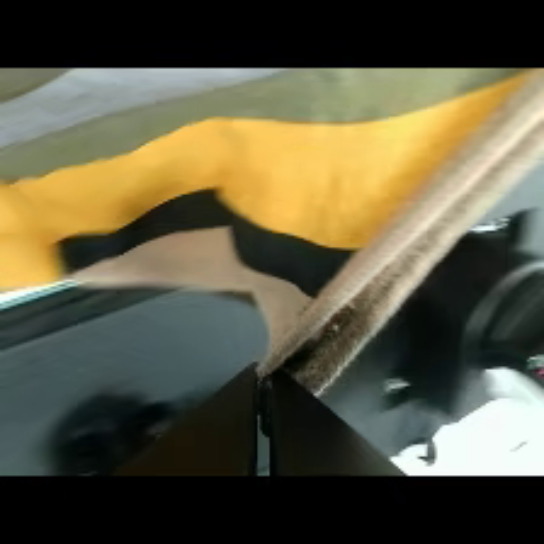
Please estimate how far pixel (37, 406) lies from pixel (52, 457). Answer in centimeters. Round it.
About 4 cm
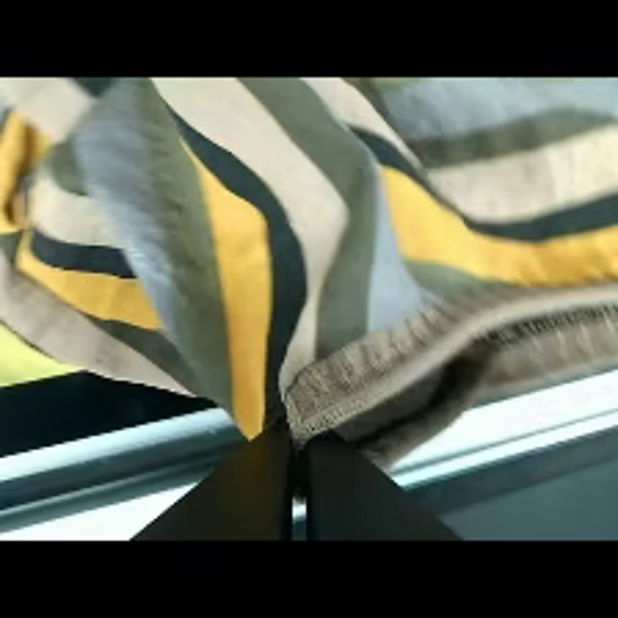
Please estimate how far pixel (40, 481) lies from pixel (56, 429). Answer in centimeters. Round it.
About 3 cm
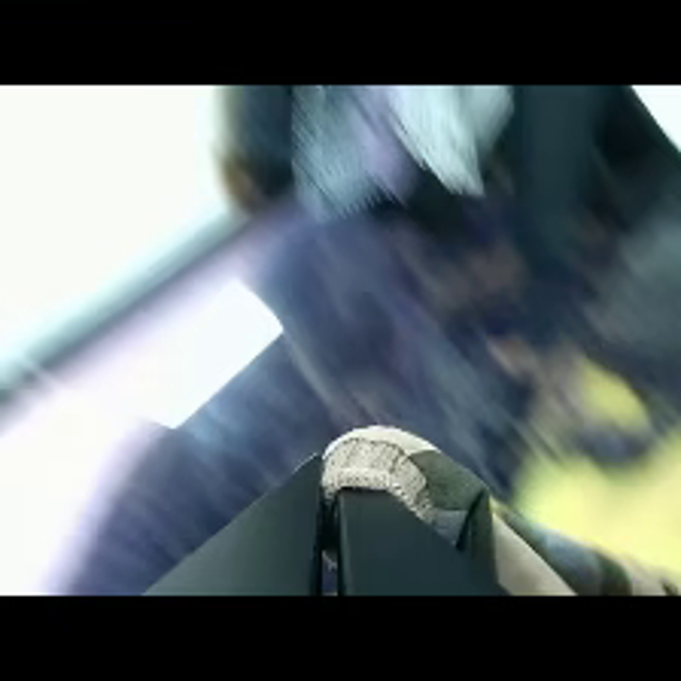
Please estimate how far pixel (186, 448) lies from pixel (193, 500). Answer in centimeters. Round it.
About 5 cm
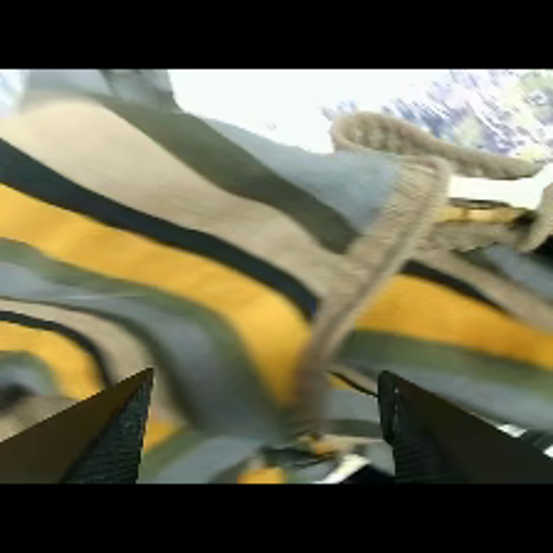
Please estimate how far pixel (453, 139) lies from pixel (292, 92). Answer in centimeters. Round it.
About 17 cm
